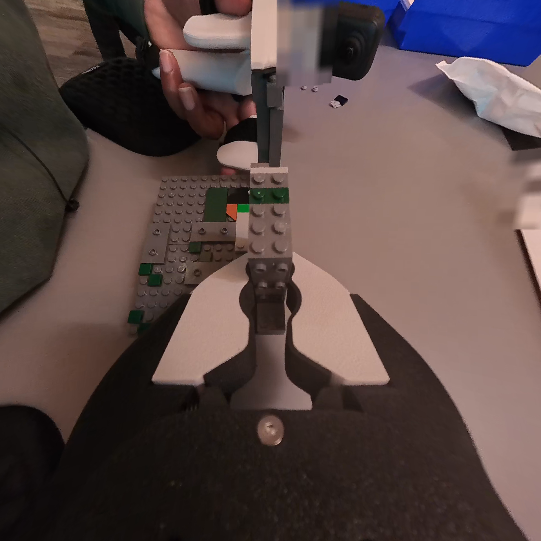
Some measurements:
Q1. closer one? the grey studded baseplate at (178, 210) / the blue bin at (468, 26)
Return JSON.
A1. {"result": "grey studded baseplate"}

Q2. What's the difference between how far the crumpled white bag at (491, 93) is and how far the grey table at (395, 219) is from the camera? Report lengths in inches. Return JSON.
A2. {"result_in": 2.8}

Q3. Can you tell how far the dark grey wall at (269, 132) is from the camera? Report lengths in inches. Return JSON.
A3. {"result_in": 6.2}

